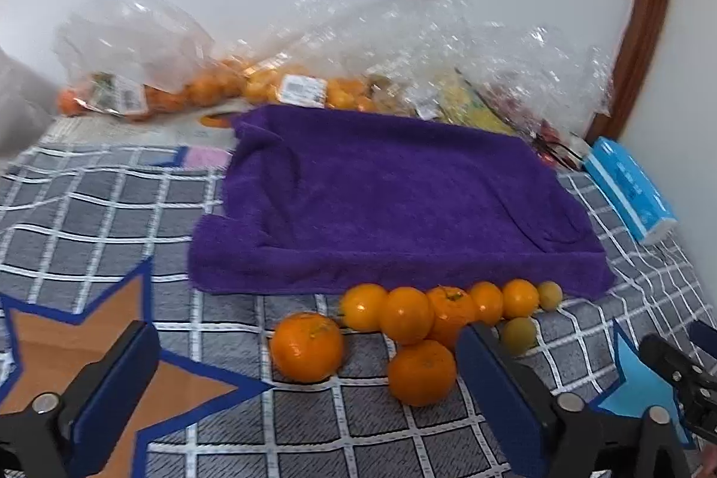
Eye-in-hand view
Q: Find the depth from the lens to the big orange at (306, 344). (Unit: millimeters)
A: 192 mm
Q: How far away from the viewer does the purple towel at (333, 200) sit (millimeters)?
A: 321 mm
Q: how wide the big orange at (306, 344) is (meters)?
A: 0.041 m
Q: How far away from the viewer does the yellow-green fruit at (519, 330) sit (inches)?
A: 8.8 in
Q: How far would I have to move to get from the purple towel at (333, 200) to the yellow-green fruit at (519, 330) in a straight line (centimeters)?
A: 18.8 cm
